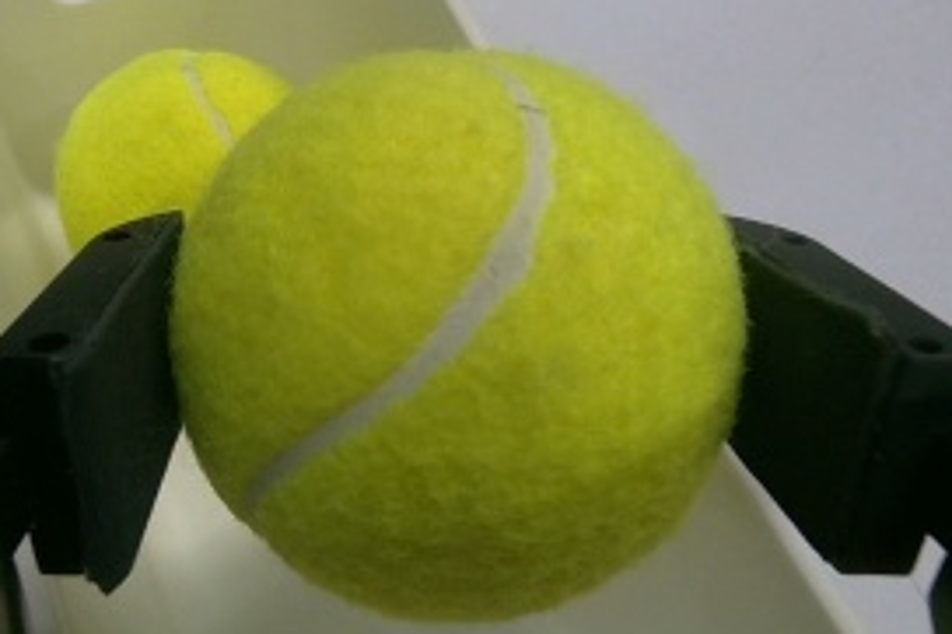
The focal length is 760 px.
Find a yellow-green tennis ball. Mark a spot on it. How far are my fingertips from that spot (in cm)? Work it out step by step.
Where the fingertips would meet: pixel (428, 300), depth ≈ 10.8 cm
Yellow-green tennis ball: pixel (166, 113), depth ≈ 15.9 cm
Forward = object depth - fingertip depth = 15.9 - 10.8 = 5.1 cm
Right of the fingertips ≈ -5.3 cm
Down from the fingertips ≈ -4.1 cm
Total distance = √(forward² + right² + down²) = √(5.1² + (-5.3)² + (-4.1)²) = 8.4 cm
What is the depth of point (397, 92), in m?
0.081
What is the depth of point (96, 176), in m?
0.163
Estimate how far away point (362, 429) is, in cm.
7.6
